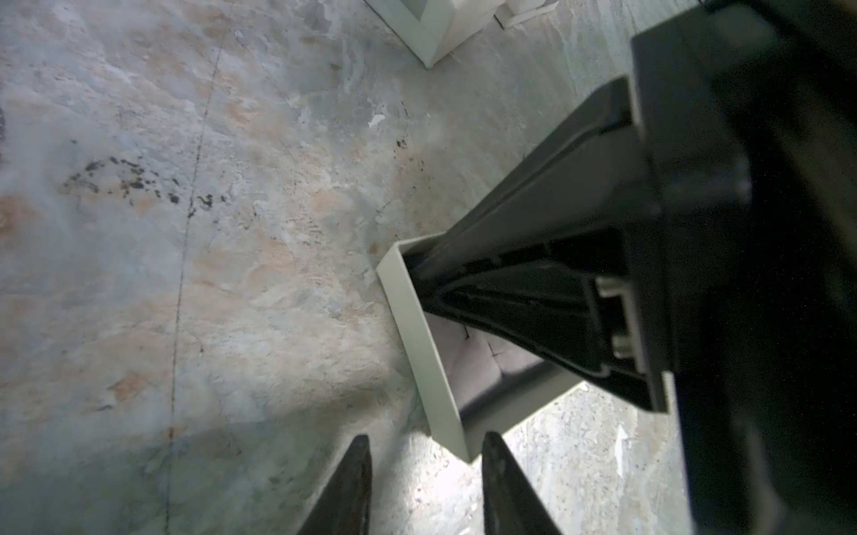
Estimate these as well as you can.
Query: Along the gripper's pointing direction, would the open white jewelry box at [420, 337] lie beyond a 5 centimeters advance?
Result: No.
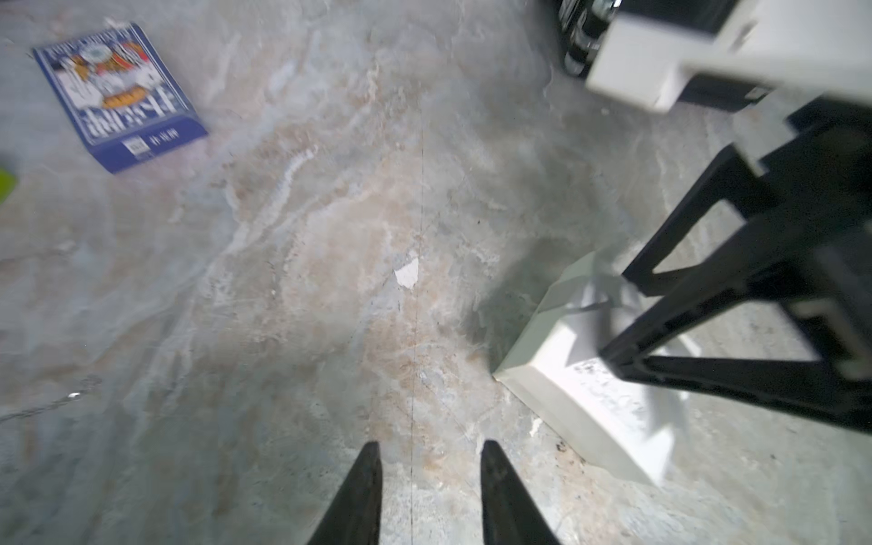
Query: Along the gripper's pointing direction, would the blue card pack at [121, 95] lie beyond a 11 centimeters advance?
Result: Yes.
